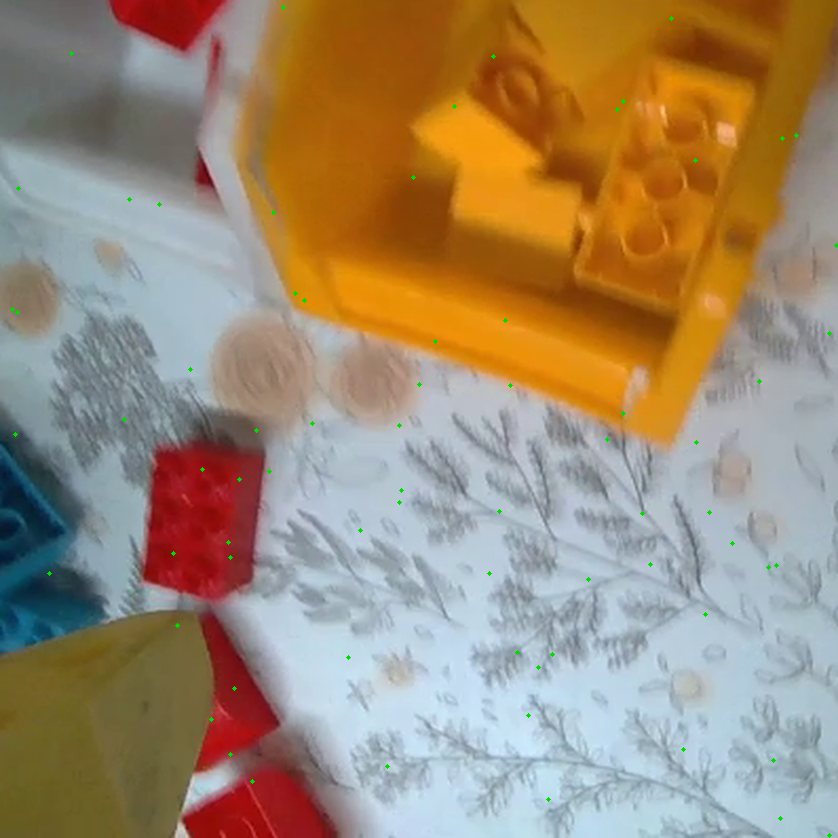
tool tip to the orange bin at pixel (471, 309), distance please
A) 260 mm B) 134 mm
B)
